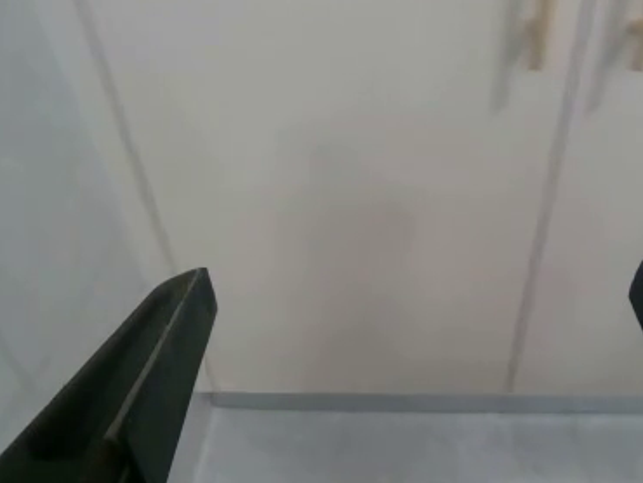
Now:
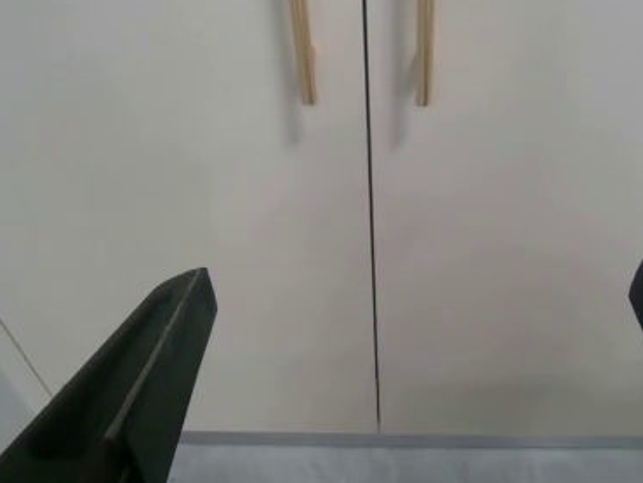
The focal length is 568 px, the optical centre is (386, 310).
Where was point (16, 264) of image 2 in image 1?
[219, 229]
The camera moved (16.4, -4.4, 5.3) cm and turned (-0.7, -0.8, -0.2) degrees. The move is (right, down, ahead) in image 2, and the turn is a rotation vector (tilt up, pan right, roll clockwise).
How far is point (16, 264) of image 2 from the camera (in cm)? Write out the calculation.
Same point in image 1: (219, 229)
Lens distortion: small
Without the rotation = (219, 229) rotated by (0.7, 0.8, 0.2) degrees = (228, 222)
Shift in x = 228 - 16 = 212 px
Pixels from centre = 228 - 386 = -158 px
Depth = (focal length × move right - pixels from centre × move ahead) / shift = (568 × 16.4 - (-158) × 5.3) / 212 = (9315.2 - (-837.4)) / 212 = 10152.6 / 212 = 47.9 cm
